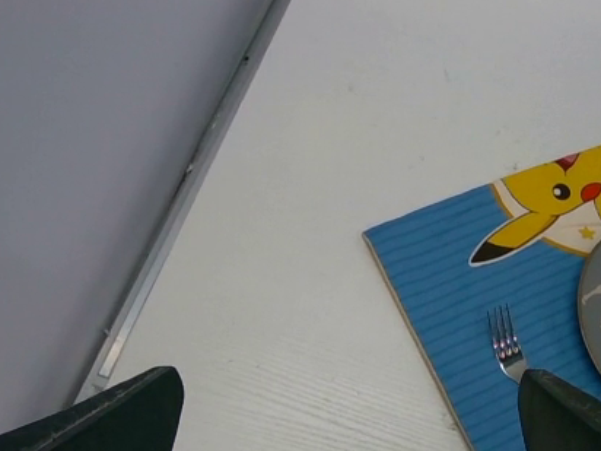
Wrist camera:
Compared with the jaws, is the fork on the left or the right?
Right.
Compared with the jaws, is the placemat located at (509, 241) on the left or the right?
Right.
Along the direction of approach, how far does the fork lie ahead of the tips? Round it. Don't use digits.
Twenty-one centimetres.
